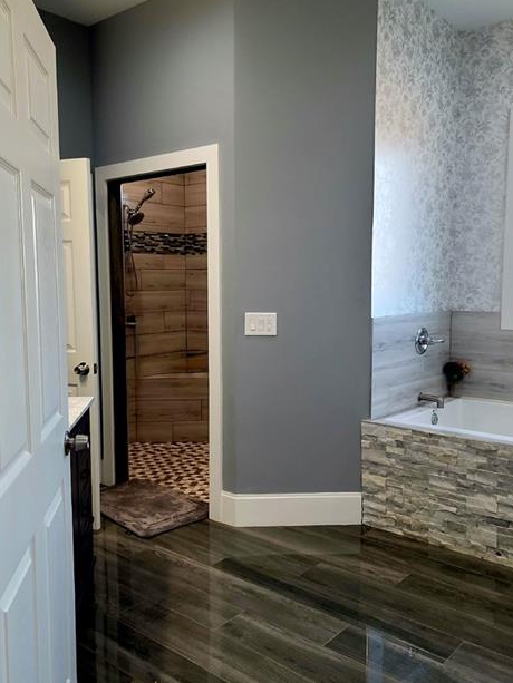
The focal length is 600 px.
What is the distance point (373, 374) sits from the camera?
3.31m

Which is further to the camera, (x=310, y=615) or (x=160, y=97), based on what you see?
(x=160, y=97)

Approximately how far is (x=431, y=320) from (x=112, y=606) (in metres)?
2.53

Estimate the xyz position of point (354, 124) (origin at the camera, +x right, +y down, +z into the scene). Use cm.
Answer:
(51, -114, 319)

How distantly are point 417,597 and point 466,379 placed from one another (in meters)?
1.85

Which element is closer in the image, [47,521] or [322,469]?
[47,521]

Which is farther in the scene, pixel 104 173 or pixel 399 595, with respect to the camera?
pixel 104 173

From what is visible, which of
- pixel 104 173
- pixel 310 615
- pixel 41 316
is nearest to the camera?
pixel 41 316

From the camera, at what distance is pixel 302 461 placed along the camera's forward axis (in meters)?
3.30

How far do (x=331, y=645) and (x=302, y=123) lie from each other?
245 cm

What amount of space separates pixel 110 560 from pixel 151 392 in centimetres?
242

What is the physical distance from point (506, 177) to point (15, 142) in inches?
135

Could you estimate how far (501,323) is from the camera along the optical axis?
12.8 feet

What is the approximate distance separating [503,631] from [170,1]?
344 centimetres

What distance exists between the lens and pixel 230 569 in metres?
2.79

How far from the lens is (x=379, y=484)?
3.25 m

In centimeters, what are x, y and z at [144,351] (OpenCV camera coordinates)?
(-101, 9, 538)

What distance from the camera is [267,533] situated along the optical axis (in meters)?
3.21

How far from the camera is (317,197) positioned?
126 inches

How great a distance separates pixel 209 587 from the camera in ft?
8.63

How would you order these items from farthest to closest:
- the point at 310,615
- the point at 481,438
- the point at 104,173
the point at 104,173
the point at 481,438
the point at 310,615

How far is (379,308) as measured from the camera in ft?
11.0

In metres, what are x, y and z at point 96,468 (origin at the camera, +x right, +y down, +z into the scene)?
(-0.83, 0.66, 3.09)
